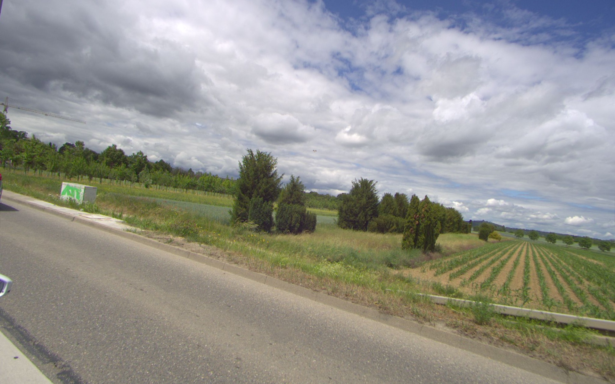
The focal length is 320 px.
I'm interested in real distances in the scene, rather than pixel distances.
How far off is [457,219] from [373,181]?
44.6 m

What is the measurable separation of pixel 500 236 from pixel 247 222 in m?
74.9

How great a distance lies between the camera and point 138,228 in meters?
8.42

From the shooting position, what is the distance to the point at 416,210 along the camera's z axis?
2167 cm

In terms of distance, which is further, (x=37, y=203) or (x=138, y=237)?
(x=37, y=203)

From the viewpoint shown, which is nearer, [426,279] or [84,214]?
[84,214]

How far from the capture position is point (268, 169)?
21.8 meters

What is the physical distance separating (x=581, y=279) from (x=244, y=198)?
22.7 metres

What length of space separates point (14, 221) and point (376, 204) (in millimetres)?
32318

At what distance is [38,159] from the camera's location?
51.7m

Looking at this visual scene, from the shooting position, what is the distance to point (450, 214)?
228 ft

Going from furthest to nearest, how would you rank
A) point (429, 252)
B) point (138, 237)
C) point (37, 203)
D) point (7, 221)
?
point (429, 252) > point (37, 203) > point (7, 221) > point (138, 237)

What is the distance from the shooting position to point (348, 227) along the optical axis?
31654 mm

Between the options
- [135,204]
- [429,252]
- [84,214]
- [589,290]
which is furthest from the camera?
[429,252]

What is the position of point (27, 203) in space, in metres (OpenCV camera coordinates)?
(-9.63, 0.08, 10.81)

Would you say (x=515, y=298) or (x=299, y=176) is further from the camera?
(x=299, y=176)

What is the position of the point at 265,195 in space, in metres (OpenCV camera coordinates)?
(-2.88, -0.33, 20.72)

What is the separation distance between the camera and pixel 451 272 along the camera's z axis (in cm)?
1804

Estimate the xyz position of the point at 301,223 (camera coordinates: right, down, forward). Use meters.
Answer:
(-0.54, 1.52, 21.72)

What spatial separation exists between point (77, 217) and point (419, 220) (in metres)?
19.5

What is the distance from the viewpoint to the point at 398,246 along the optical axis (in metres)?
21.2

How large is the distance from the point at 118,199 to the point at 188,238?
62.7 ft

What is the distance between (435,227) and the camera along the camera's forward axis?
1033 inches
